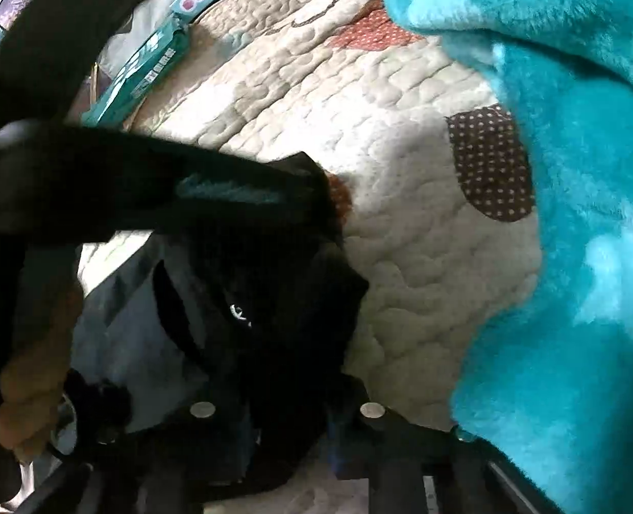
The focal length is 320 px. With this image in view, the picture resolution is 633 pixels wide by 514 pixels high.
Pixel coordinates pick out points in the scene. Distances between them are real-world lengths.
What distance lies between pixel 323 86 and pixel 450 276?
174 millimetres

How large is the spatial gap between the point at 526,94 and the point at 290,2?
0.426 meters

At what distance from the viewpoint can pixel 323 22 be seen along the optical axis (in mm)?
258

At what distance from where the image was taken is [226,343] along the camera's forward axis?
0.390 ft

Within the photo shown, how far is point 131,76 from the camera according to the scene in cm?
37.2

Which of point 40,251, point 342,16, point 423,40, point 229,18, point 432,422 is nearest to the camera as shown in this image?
point 40,251

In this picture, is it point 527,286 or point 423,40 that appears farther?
point 423,40

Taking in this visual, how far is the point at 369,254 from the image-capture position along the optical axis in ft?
0.464

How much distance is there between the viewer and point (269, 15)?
0.359 metres

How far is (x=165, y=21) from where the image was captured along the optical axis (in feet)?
1.260

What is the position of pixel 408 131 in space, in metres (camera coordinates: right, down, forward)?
(0.053, -0.070, 0.161)

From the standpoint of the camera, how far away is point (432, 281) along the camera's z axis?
12.1 centimetres

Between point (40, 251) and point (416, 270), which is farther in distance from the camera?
point (416, 270)

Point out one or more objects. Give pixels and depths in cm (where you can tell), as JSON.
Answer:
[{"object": "teal box", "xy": [144, 65], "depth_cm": 36.4}, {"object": "quilted bed cover", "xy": [389, 131], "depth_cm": 16.8}, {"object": "black pants", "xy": [266, 304]}]

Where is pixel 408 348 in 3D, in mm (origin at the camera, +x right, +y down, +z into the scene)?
(36, 35, 115)

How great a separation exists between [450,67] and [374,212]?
0.113 m

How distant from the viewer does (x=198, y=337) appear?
126 millimetres

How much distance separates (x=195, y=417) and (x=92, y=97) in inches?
33.97
